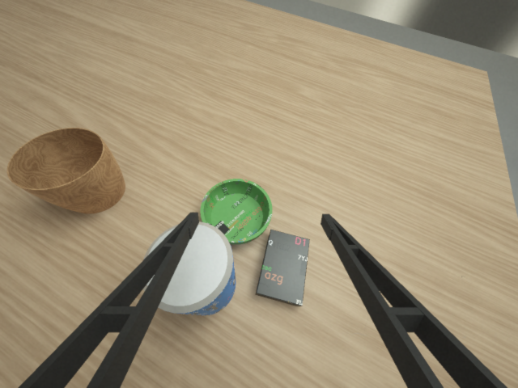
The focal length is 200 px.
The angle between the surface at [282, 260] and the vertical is 90°.
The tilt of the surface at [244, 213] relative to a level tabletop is 0°.
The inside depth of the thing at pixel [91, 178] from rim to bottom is 0.078 m.
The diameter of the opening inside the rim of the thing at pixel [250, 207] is 0.090 m.
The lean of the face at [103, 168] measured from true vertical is 2°.
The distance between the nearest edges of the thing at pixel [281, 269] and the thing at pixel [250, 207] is 0.005 m.
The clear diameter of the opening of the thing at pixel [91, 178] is 0.093 m.
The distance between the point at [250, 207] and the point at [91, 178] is 0.199 m.
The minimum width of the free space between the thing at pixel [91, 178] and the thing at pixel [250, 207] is 0.118 m.
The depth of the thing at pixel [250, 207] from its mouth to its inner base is 0.025 m.
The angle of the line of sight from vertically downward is 32°.
